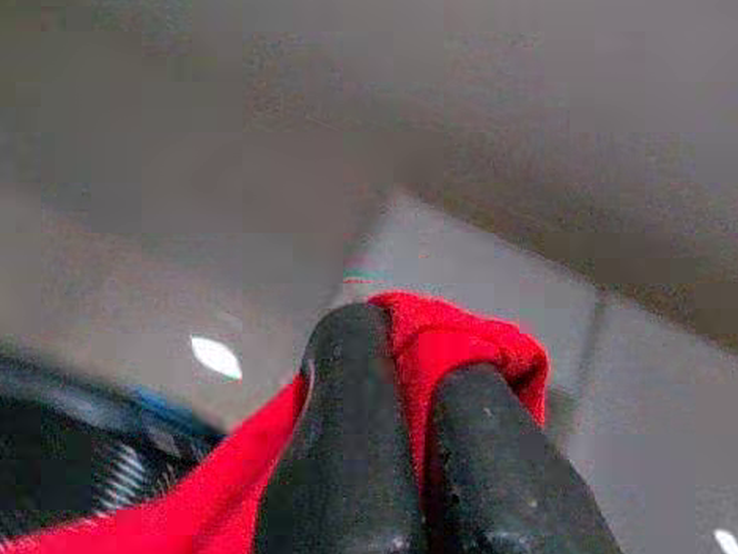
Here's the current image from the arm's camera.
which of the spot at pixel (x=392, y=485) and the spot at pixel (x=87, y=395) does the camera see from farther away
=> The spot at pixel (x=87, y=395)
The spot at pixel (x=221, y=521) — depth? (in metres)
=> About 0.074 m
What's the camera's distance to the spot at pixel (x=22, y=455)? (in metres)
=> About 0.566 m
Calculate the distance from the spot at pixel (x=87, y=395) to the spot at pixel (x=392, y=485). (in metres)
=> About 0.649 m
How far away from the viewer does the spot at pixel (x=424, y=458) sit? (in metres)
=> About 0.065 m
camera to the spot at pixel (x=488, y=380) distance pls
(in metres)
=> About 0.071 m
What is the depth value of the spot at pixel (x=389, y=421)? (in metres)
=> About 0.063 m
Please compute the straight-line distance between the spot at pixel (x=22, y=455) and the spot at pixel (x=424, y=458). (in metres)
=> About 0.614 m
